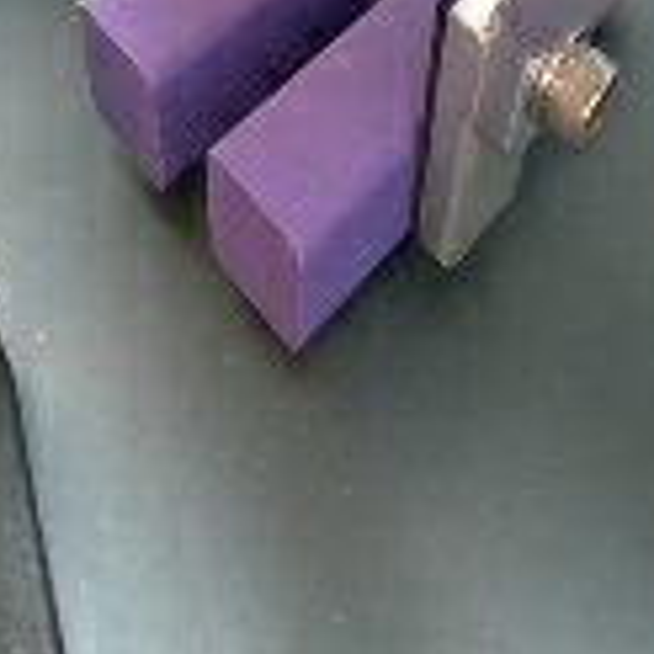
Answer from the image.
The camera is separated from the point at (x=614, y=321) by 0.14 meters.
Comparing the point at (x=513, y=523) with the point at (x=34, y=61), the object at greater depth is the point at (x=34, y=61).
The point at (x=18, y=119) has a depth from the camera of 0.15 meters.
The point at (x=34, y=61) and the point at (x=465, y=486) are 0.10 meters apart.
